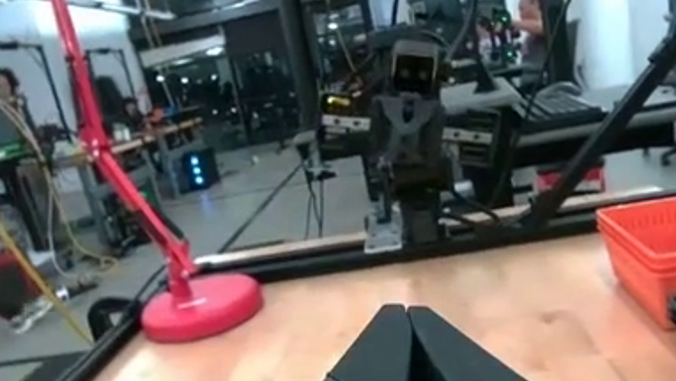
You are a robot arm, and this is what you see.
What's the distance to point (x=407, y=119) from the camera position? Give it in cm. about 56 cm
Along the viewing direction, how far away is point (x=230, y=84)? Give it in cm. about 455 cm
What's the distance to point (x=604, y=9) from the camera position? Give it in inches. about 150 in
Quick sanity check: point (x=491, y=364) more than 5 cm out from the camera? yes
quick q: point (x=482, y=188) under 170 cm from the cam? yes
